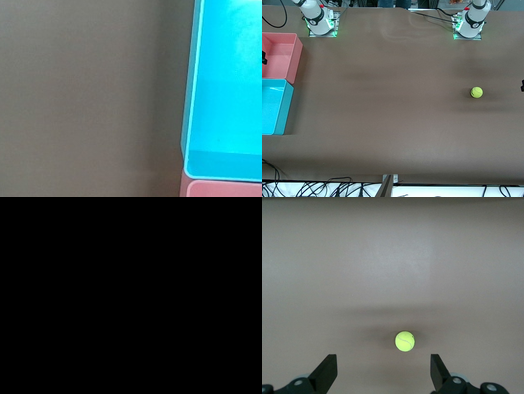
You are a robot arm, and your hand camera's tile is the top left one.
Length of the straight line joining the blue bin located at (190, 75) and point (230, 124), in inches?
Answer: 4.8 in.
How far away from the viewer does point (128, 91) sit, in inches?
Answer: 22.3 in.
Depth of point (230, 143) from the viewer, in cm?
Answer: 58.1 cm.
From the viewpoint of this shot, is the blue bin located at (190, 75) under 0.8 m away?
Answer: Yes.
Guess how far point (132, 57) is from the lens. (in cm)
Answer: 56.0 cm.
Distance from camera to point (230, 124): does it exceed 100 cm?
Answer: No.
